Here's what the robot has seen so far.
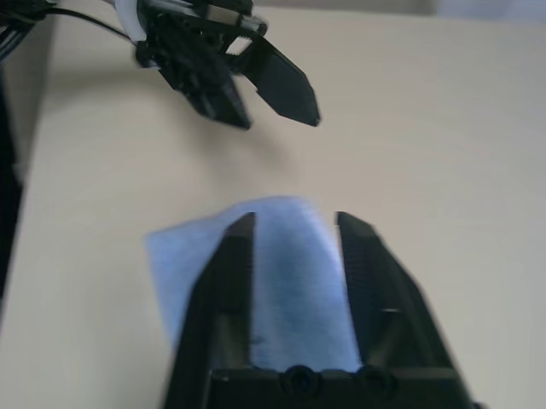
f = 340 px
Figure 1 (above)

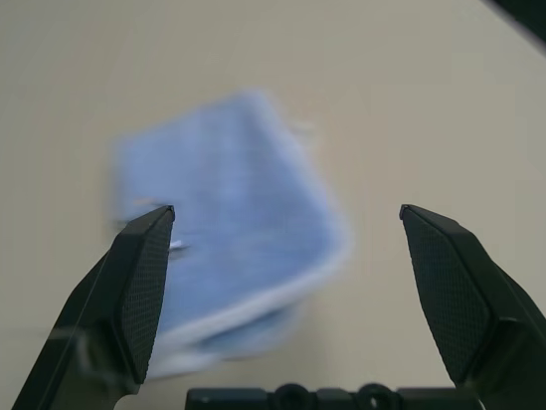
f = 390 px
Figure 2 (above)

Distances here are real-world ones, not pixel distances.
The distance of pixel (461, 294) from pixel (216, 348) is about 0.163m.
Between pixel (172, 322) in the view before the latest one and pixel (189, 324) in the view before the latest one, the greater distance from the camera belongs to pixel (172, 322) in the view before the latest one.
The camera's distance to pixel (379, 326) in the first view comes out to 0.088m.
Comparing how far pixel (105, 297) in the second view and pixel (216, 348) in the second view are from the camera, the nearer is pixel (105, 297) in the second view.
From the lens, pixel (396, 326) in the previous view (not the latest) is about 0.084m away.
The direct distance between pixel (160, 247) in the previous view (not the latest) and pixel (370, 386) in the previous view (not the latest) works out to 0.200m.
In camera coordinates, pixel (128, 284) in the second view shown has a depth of 0.087m.
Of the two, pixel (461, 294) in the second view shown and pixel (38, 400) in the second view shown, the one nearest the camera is pixel (38, 400) in the second view shown.
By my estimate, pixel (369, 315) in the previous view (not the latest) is 0.093m from the camera.
